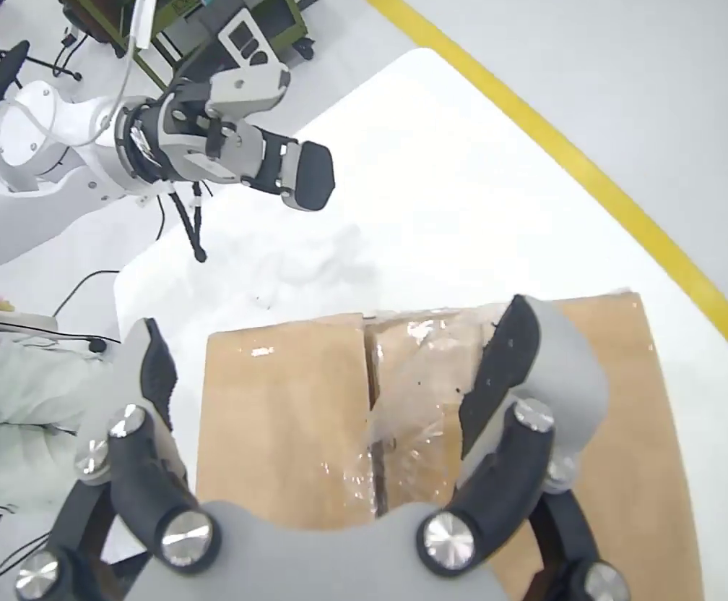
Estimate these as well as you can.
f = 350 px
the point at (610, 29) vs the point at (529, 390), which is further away The point at (610, 29).
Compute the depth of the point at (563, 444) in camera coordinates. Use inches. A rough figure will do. 3 inches.
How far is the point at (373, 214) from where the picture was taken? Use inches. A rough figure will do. 16 inches.
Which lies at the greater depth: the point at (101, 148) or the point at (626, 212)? The point at (626, 212).
